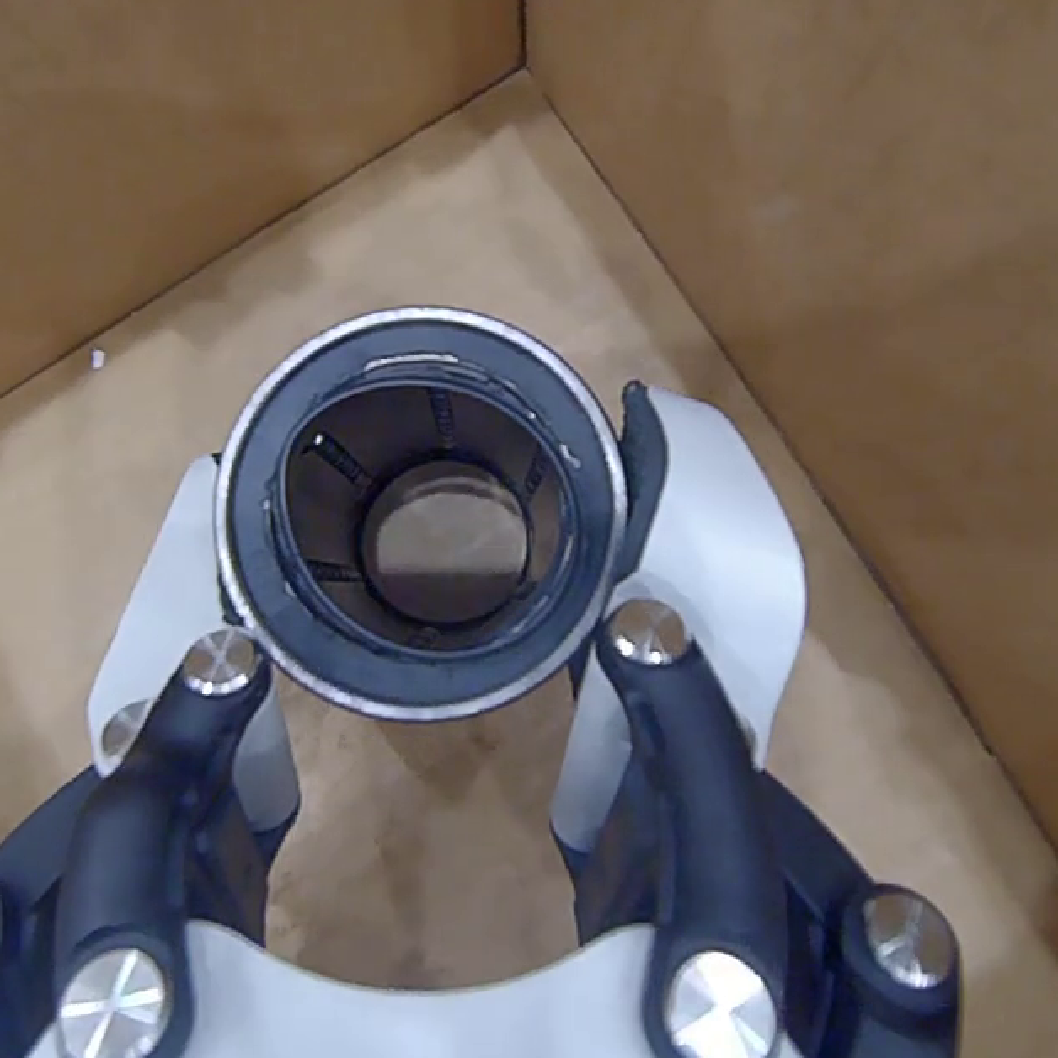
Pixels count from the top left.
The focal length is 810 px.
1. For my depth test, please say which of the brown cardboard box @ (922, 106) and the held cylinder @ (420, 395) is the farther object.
the held cylinder
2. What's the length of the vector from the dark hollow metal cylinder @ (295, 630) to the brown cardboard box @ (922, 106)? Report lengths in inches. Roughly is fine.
3 in
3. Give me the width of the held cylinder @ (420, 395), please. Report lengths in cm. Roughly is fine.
5 cm
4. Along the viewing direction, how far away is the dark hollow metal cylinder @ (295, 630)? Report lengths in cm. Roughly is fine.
10 cm
